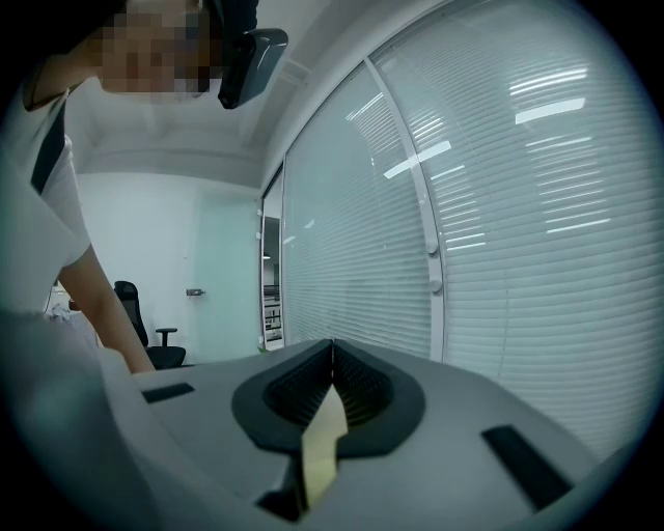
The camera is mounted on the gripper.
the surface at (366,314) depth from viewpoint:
54 centimeters
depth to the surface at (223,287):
143 centimeters
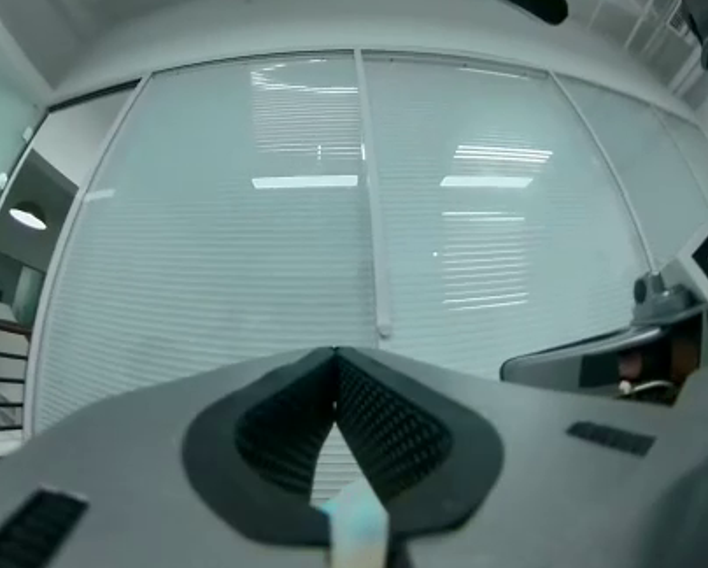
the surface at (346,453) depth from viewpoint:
58 centimeters
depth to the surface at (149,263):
61 centimeters
